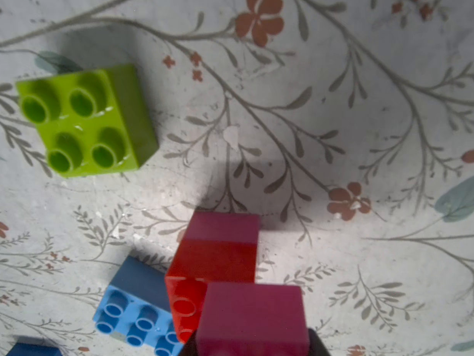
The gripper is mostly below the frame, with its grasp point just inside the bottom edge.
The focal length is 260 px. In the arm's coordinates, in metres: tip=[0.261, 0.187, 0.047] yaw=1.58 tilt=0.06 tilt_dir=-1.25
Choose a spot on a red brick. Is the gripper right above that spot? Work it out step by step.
Red brick: pixel (214, 264)
Where the gripper would land: (259, 342)
Gap right in the image ~ -0.018 m
Gap up in the image ~ 0.021 m
Image right, in the arm's axes = (cos(yaw), sin(yaw)) = (cos(1.58), sin(1.58)) = (-0.009, 1.000)
Image up, in the arm's axes = (-sin(yaw), cos(yaw)) = (-1.000, -0.009)
Move = gap right * image right + gap up * image up = -0.018 * (-0.009, 1.000) + 0.021 * (-1.000, -0.009) = (-0.021, -0.018) m
Target = tip + move = (0.261, 0.187) + (-0.021, -0.018) = (0.240, 0.169) m
Distance to move = sqrt((-0.021)**2 + (-0.018)**2) = 0.028 m
Lined up (within 0.02 m)? 0.028 >= 0.02, so no
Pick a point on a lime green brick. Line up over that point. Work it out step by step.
Lime green brick: pixel (87, 121)
Where the gripper would land: (259, 342)
Gap right in the image ~ -0.058 m
Gap up in the image ~ 0.070 m
Image right, in the arm's axes = (cos(yaw), sin(yaw)) = (cos(1.58), sin(1.58)) = (-0.009, 1.000)
Image up, in the arm's axes = (-sin(yaw), cos(yaw)) = (-1.000, -0.009)
Move = gap right * image right + gap up * image up = -0.058 * (-0.009, 1.000) + 0.070 * (-1.000, -0.009) = (-0.069, -0.059) m
Target = tip + move = (0.261, 0.187) + (-0.069, -0.059) = (0.192, 0.128) m
Distance to move = sqrt((-0.069)**2 + (-0.059)**2) = 0.091 m
Lined up before the move (within 0.02 m)? 0.091 >= 0.02, so no
